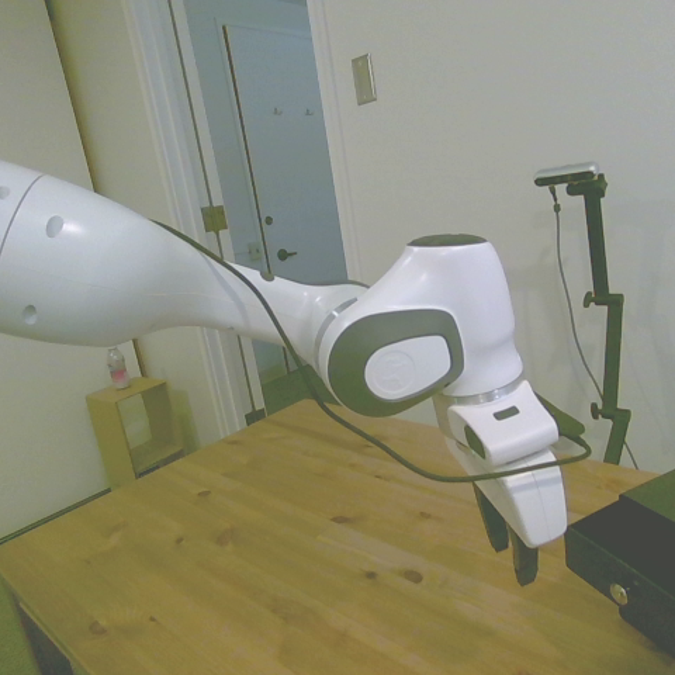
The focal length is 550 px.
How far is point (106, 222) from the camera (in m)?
0.352
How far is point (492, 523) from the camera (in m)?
0.588
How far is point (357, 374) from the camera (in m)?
0.415
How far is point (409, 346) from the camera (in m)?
0.418
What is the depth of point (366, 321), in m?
0.419
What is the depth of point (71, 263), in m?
0.336
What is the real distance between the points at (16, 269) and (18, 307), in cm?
2.5
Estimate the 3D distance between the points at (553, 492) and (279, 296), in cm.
29.0
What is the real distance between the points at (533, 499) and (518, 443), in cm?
4.7
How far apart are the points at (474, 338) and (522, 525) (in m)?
0.154
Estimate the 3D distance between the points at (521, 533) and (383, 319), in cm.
21.3
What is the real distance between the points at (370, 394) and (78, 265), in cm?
21.3
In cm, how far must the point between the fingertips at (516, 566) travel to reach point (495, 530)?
4.0
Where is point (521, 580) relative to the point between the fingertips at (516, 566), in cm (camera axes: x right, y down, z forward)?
-0.6, -0.4, -4.2
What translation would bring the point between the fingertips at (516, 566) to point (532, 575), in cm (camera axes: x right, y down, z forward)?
0.4, -0.9, -4.5
